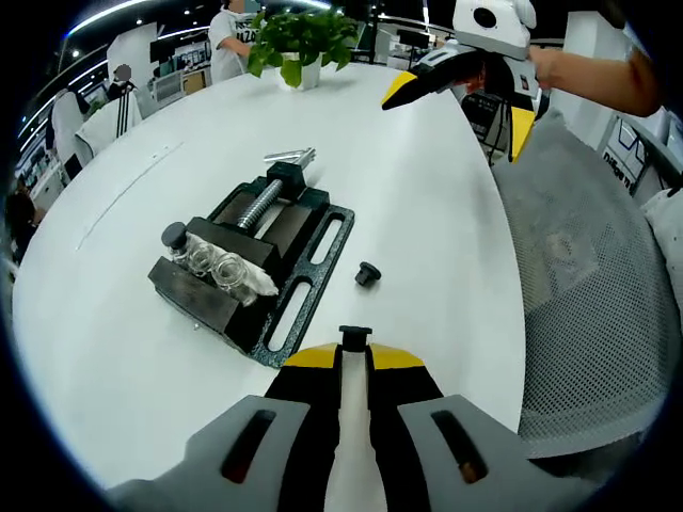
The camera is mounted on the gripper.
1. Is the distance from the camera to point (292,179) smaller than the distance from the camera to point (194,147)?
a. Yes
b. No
a
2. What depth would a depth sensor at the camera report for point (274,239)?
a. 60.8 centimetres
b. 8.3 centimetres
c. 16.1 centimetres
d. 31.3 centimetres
c
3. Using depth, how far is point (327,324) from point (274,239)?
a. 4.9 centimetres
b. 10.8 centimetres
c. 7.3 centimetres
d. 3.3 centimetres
c
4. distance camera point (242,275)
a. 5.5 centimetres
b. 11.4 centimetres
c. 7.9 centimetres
b
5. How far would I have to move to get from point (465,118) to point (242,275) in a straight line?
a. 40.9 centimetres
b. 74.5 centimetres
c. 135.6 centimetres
b
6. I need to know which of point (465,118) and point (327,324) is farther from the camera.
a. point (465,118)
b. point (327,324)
a
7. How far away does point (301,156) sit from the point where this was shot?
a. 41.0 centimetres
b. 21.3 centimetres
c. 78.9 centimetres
b
